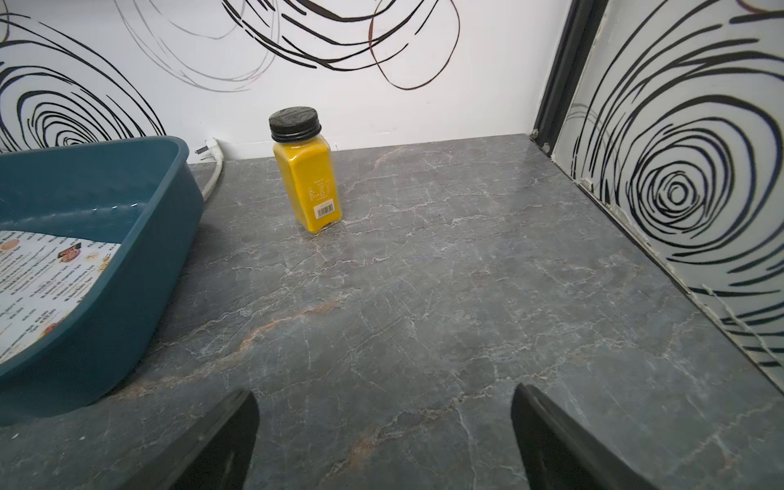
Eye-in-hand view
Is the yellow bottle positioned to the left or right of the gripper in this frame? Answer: left
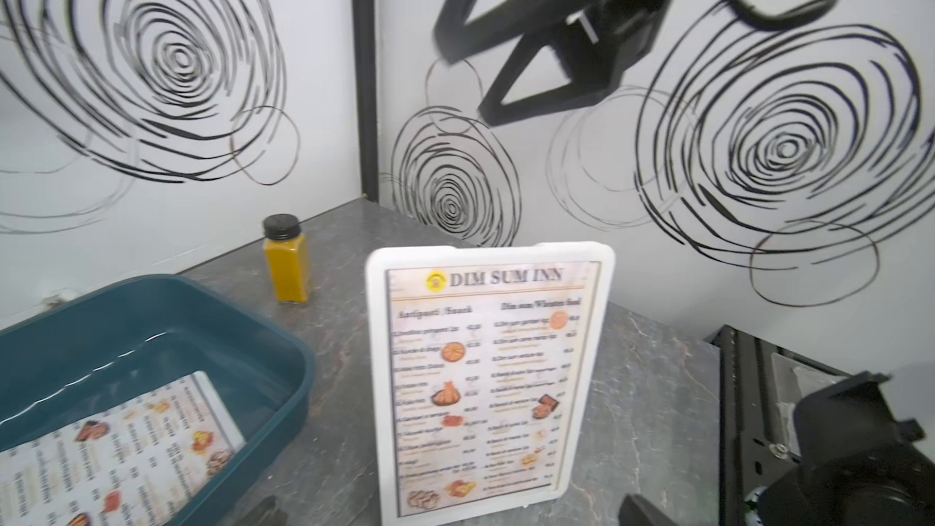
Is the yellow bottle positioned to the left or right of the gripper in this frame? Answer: left
